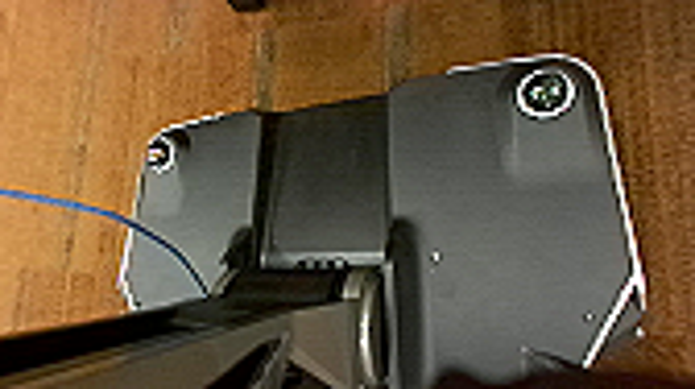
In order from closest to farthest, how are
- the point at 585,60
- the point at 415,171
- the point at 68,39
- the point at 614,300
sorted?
the point at 614,300
the point at 415,171
the point at 585,60
the point at 68,39

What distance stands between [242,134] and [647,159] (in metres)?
0.64

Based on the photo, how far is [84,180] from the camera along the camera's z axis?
104.7 cm

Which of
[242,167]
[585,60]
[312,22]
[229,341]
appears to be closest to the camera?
[229,341]

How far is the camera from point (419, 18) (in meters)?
0.76

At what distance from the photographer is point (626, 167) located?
60.1cm

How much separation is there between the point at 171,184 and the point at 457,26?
598 mm

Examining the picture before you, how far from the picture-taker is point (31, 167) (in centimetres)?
114.1

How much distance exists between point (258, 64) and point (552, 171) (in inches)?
28.30

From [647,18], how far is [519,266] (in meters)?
0.55

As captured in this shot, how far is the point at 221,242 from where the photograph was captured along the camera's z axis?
518 millimetres

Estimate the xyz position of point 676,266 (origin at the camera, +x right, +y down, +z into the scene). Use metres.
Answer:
(0.497, 0.110, 0.562)

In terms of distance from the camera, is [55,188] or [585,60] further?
[55,188]

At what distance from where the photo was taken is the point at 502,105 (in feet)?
1.36

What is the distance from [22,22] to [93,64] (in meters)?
0.45

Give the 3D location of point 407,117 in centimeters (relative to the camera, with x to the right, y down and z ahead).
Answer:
(7.3, -9.2, 44.9)

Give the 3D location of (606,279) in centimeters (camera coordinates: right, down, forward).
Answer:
(23.9, 7.8, 34.4)

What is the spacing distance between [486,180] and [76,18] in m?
1.38

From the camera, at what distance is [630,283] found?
0.34 metres

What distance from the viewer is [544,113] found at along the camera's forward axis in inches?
15.45

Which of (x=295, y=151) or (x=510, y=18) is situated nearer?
(x=295, y=151)

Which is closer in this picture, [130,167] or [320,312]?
[320,312]

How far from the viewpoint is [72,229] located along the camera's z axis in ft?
3.39
